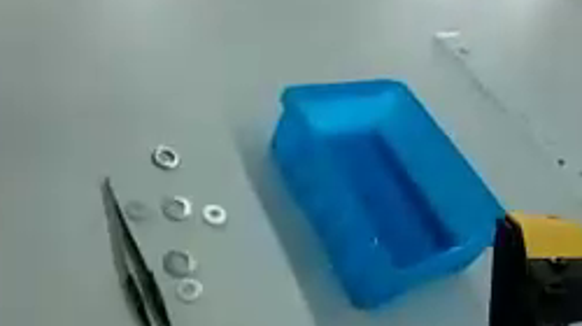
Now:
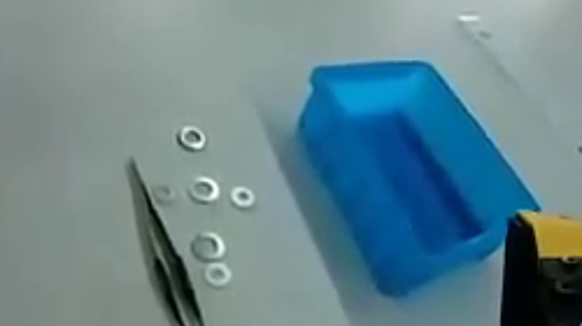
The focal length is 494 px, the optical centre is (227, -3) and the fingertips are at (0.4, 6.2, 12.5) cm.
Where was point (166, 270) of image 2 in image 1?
[138, 285]
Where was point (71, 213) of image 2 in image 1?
[47, 230]
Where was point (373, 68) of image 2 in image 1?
[345, 88]
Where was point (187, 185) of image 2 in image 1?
[161, 202]
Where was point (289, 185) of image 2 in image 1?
[261, 202]
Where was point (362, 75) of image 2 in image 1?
[334, 94]
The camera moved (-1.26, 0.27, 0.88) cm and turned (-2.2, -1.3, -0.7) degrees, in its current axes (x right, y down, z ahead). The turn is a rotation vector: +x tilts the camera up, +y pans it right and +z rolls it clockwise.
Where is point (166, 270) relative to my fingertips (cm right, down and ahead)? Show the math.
In image 1: (138, 285)
Lens distortion: too large to triangulate
Estimated depth: about 24.3 cm
Right of the camera: about -3.4 cm
Down from the camera: about 15.2 cm
Offset = (right, down, depth) - fingertips = (-3.4, 15.2, 24.3) - (0.4, 6.2, 12.5) = (-3.8, 9.0, 11.8) cm
Between the fingers? no
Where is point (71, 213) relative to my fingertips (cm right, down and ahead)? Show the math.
In image 1: (47, 230)
Lens distortion: too large to triangulate
Estimated depth: about 25.7 cm
Right of the camera: about -9.1 cm
Down from the camera: about 12.5 cm
Offset = (right, down, depth) - fingertips = (-9.1, 12.5, 25.7) - (0.4, 6.2, 12.5) = (-9.5, 6.3, 13.2) cm
Between the fingers? no
